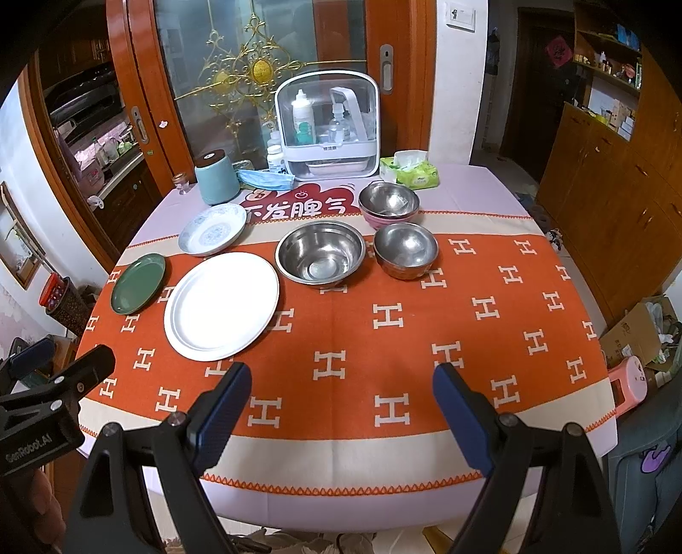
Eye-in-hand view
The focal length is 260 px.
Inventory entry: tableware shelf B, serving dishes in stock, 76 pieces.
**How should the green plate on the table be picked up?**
Grip it gently by the rim and keep it level as you lift.

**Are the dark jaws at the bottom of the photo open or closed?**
They are open.

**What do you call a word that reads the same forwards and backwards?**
A palindrome

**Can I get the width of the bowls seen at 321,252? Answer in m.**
0.152 m

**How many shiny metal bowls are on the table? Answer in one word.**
Three

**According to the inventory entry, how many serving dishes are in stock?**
There are 76 pieces in stock.

